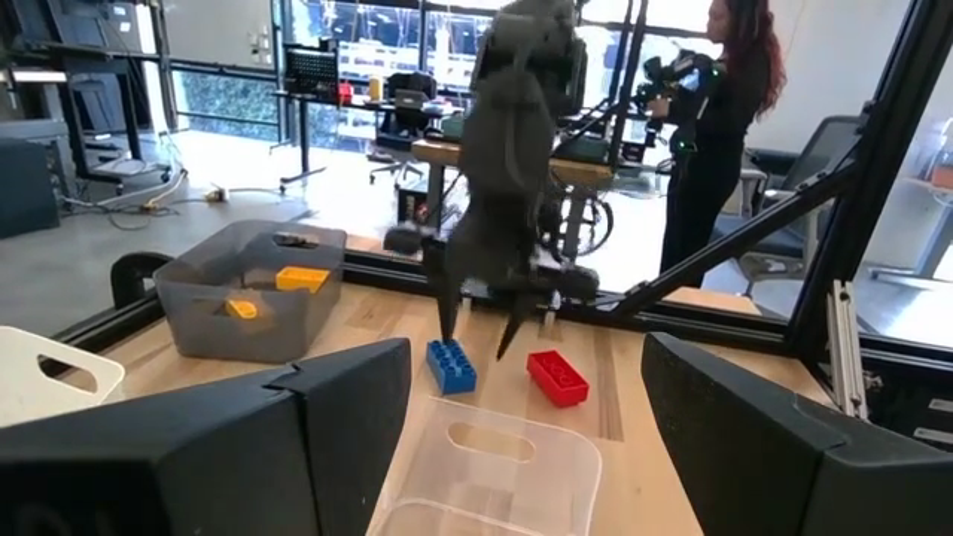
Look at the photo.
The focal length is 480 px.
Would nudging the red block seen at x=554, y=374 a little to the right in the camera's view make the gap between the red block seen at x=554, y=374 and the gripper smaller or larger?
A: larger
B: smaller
A
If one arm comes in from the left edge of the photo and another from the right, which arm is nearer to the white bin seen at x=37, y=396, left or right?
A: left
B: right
A
